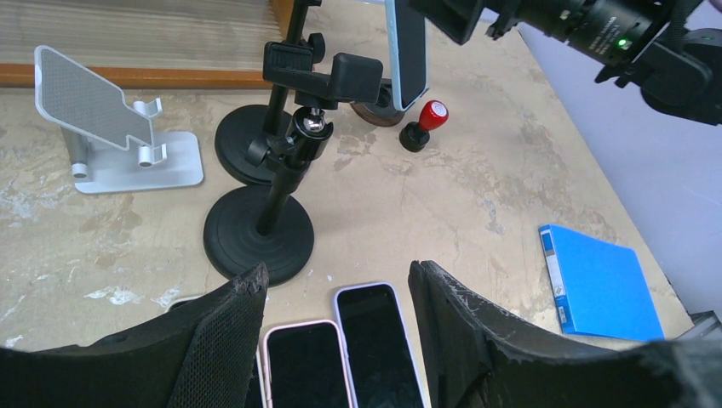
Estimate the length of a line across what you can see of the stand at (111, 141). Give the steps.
Real size ≈ 15.3 cm
Edge pixels: (36, 105), (198, 183)
Size in pixels = √((198 - 36)² + (183 - 105)²) = 180 px
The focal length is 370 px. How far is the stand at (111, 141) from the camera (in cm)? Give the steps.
Distance from the camera = focal length × real size / size in pixels = 370 × 15.3 / 180 = 31.4 cm
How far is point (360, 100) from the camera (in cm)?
20.5
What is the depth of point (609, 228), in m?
0.652
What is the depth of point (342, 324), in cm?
37.3
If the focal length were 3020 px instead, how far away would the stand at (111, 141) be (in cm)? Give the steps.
Distance from the camera = focal length × real size / size in pixels = 3020 × 15.3 / 180 = 256.7 cm
